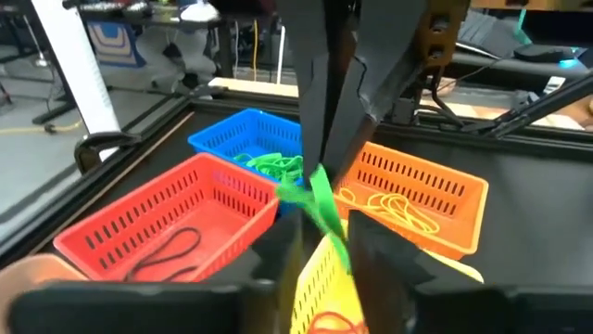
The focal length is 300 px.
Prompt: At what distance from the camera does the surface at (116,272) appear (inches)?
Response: 10.3

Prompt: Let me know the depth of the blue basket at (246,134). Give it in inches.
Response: 16.7

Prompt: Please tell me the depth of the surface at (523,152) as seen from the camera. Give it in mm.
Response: 455

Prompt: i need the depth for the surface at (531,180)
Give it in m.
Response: 0.399

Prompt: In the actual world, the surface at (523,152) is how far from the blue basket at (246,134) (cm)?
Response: 42.0

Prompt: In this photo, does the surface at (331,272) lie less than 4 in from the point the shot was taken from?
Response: nope

